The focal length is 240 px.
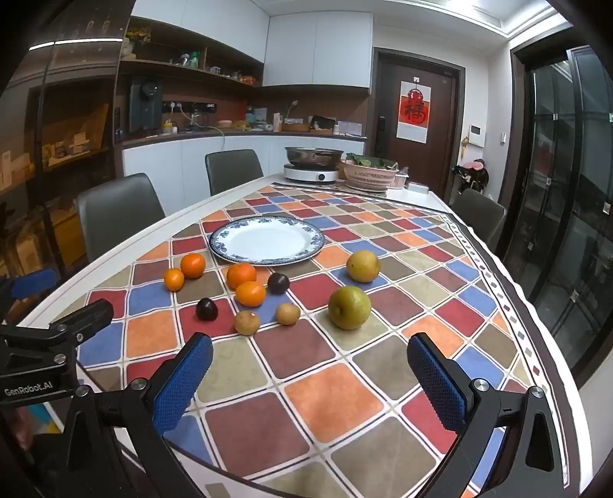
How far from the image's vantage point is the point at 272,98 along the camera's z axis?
203.9cm

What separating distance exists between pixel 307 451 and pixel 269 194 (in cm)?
75.9

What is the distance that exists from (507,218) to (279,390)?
2.138 meters

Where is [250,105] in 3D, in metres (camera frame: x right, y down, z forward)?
(-0.651, -1.739, 2.121)

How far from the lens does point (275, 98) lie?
2.032m

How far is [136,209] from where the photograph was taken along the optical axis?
29.38 inches

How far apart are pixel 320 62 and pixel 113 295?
2.296 m

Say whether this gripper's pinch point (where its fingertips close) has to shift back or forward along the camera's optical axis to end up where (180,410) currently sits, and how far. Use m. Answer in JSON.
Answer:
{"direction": "back", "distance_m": 0.062}

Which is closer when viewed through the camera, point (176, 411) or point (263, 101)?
point (176, 411)

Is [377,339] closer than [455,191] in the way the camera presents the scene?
Yes

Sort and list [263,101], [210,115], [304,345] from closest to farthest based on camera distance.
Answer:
[304,345], [210,115], [263,101]

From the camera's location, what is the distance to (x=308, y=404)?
180 millimetres

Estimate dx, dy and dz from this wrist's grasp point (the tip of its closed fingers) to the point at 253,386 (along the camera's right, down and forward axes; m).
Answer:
(-0.053, 0.075, 0.062)

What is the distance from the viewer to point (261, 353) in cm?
22.7

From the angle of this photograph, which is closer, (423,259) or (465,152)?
(423,259)

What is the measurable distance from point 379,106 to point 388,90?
229 mm

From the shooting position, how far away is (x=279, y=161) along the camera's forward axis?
83.12 inches

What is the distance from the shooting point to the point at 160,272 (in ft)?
1.091

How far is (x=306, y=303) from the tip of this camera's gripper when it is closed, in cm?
17.4

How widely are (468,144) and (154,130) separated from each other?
2.726 m

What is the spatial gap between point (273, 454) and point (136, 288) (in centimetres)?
30.4

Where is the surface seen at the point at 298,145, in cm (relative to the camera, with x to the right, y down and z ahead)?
(-10.9, -110.9, 201.3)

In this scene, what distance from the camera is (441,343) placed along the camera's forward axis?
245mm

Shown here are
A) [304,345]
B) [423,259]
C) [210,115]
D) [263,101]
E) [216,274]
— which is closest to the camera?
[304,345]

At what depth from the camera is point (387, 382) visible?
0.201m

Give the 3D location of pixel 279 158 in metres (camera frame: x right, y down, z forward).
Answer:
(-0.293, -1.019, 2.100)

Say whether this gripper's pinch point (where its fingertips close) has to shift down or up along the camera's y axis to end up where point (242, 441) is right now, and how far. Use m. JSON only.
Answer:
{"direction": "down", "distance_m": 0.104}
